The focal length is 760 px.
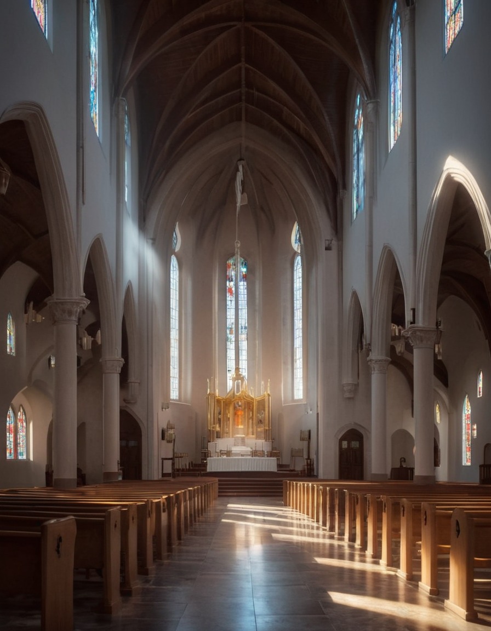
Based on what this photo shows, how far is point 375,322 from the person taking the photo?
24.1 m

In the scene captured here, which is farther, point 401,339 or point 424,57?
point 401,339

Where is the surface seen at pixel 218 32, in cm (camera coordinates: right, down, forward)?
(-95, -1014, 2725)

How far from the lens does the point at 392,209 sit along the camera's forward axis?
2122 centimetres

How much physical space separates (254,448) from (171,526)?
25.2 metres

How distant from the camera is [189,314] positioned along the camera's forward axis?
38625mm

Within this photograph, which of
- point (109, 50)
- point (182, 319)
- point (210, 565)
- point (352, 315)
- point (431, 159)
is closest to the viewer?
point (210, 565)

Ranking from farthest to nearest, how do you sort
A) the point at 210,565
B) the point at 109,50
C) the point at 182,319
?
the point at 182,319 > the point at 109,50 > the point at 210,565

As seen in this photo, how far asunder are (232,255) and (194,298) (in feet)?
10.9

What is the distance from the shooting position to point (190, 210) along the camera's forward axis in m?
38.4

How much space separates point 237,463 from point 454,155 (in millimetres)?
19746

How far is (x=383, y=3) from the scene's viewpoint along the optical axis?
2230cm

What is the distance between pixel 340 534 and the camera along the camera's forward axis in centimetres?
1318

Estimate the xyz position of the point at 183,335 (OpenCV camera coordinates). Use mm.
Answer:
(-3096, 1004, 38188)

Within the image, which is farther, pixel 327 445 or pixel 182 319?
pixel 182 319

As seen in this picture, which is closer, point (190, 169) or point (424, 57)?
point (424, 57)

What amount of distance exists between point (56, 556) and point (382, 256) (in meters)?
18.8

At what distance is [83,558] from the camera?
672 cm

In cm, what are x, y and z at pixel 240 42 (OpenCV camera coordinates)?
(-20, -1027, 2859)

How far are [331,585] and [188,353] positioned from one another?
30.8 meters

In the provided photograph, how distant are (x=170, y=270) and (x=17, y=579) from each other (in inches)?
1212

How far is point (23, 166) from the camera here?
1919 cm

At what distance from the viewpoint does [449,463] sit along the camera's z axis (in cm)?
3172
